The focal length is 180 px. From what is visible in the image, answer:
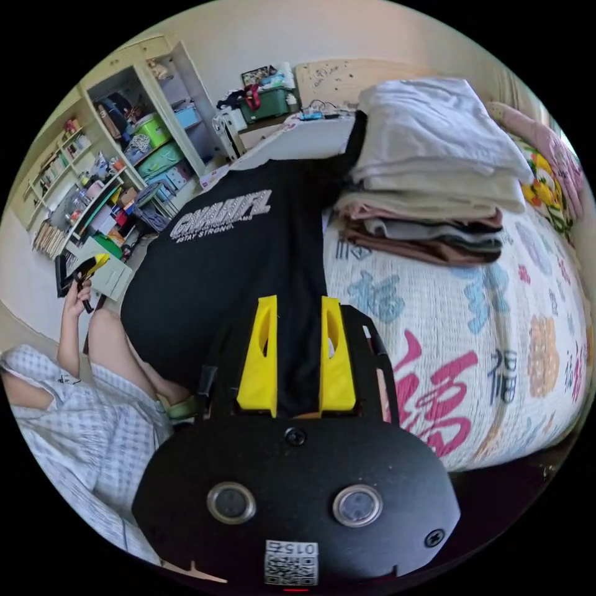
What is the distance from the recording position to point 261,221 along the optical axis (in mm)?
451

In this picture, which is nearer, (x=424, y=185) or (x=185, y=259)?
(x=424, y=185)

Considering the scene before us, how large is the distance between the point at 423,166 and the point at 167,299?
2.193 ft

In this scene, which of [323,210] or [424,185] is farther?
[323,210]

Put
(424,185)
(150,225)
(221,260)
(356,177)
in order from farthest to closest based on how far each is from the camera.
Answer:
(150,225) → (221,260) → (356,177) → (424,185)

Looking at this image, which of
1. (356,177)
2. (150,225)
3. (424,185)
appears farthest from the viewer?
(150,225)

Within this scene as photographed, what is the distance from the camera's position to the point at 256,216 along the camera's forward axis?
1.531 feet

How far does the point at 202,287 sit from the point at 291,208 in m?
0.313

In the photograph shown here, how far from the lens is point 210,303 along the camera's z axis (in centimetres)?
37.5

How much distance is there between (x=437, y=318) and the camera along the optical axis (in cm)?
27.8

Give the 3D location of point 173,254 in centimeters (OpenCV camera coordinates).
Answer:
(-43.1, -17.2, 49.7)

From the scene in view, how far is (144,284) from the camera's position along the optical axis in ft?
1.542

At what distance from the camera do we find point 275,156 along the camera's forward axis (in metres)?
0.737

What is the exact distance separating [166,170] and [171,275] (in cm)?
300.7

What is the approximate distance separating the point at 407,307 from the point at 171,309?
21.69 inches

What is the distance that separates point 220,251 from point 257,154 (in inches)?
34.95

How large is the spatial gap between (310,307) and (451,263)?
1.082 ft

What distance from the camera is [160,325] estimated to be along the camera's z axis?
1.266ft

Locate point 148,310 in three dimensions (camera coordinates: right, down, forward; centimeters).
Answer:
(-45.2, 1.7, 41.2)

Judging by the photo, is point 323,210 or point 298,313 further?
point 323,210

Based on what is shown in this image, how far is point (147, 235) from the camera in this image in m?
2.116

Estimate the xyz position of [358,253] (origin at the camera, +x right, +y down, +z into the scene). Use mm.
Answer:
(130, -114, 372)

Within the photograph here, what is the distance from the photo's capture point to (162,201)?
6.144ft
